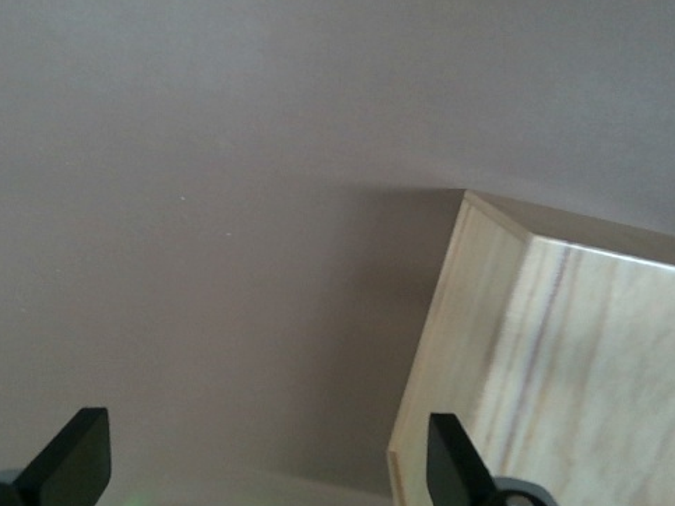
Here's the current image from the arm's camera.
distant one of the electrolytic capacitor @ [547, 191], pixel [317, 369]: Not visible.
